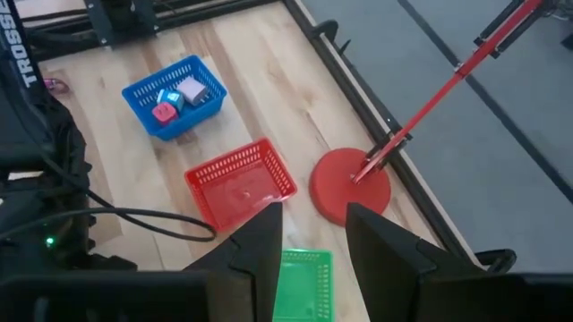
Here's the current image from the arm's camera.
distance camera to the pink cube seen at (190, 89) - 0.56 meters
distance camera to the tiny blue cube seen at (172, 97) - 0.55 meters
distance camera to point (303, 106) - 0.61 meters
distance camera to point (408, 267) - 0.06 meters
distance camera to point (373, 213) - 0.09 meters
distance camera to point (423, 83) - 1.80 meters
